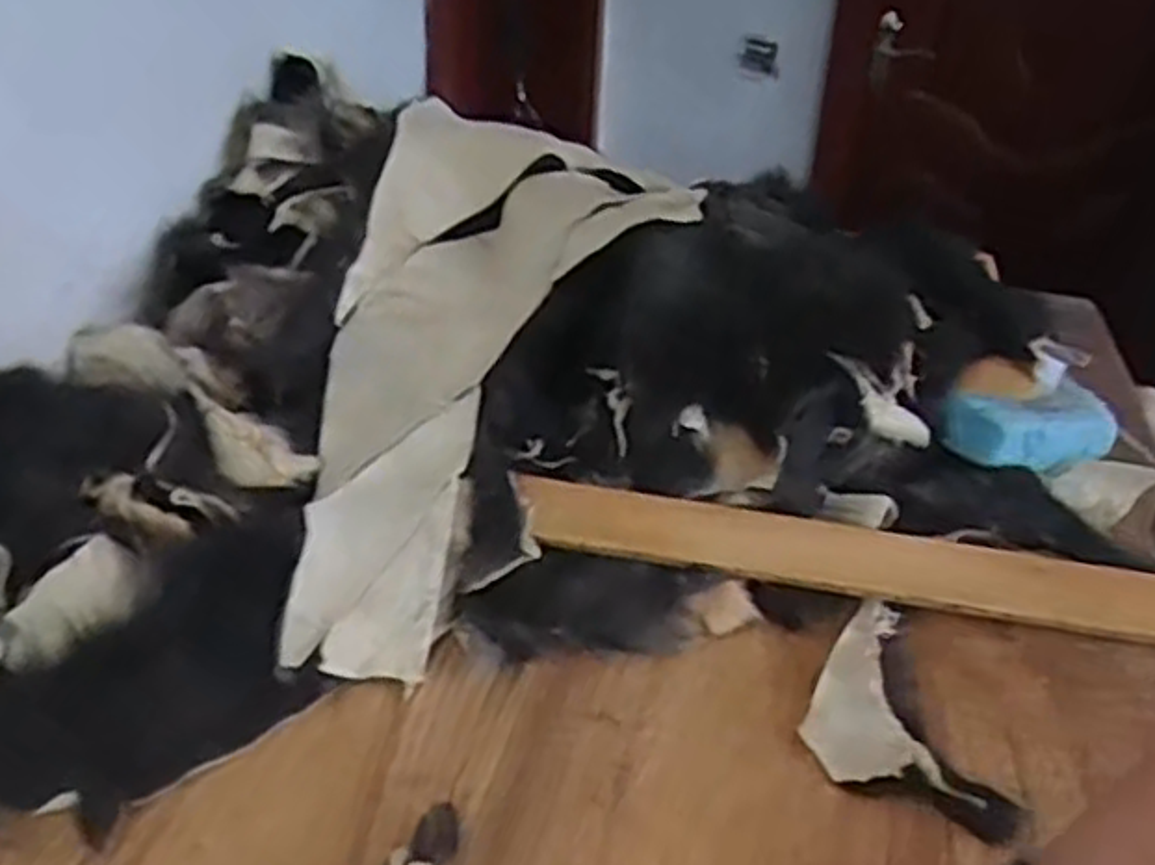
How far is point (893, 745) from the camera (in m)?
0.612
